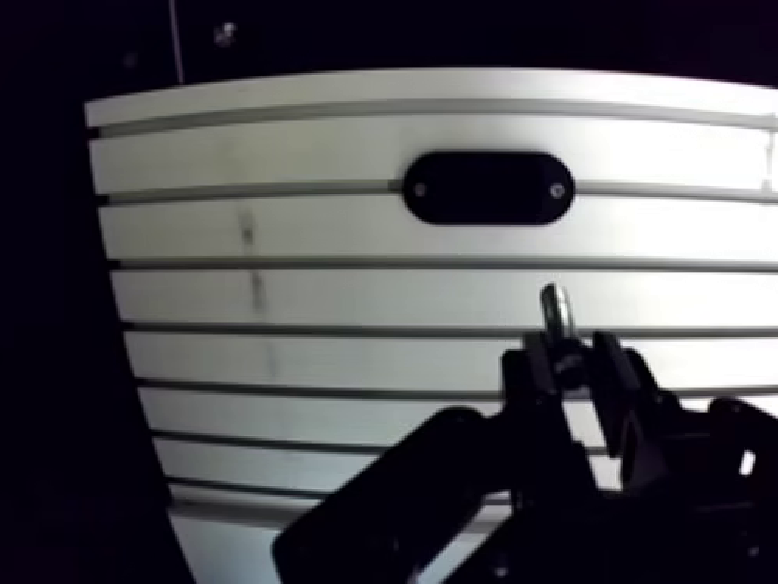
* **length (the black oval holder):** 4 inches
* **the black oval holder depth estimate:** 14 inches
